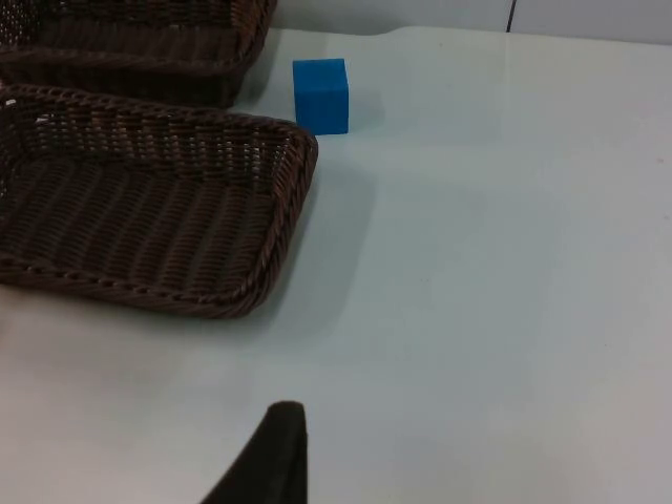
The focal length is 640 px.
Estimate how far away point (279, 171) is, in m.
0.519
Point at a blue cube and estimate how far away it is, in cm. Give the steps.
Pixel: (320, 79)
Endpoints: (319, 60), (323, 133)
Span in the image = √((323 − 319)² + (133 − 60)²) = 73 px
Actual span ≈ 6.6 cm
Distance = focal length × actual span / span in the image = 640 × 6.6 / 73 = 57.9 cm
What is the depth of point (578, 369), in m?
0.440
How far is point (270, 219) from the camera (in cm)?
51.3
